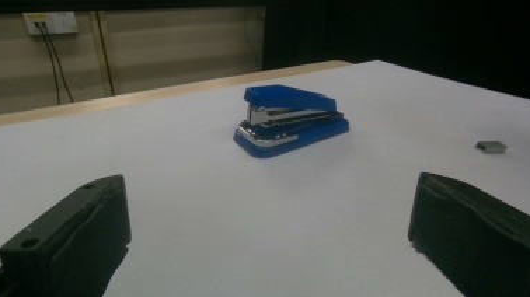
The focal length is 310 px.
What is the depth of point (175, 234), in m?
0.213
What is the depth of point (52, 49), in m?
1.160
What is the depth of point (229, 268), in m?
0.190
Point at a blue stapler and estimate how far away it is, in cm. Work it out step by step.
Location: (295, 118)
Opposite edges: (291, 88), (291, 149)
Size in pixels = 149 − 88 = 61 px
Real size ≈ 6.0 cm
Distance = focal length × real size ÷ size in pixels = 310 × 6.0 ÷ 61 = 30.5 cm
